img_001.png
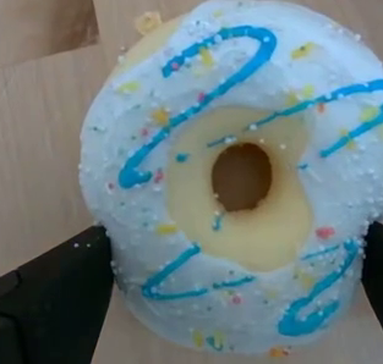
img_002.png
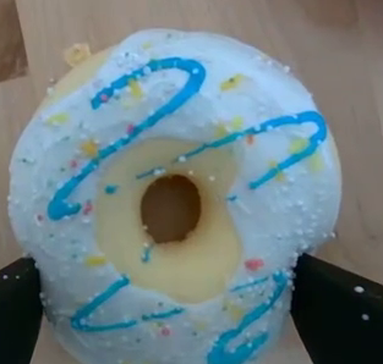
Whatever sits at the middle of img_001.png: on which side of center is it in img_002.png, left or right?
Left.
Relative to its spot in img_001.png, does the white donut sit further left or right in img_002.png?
Left.
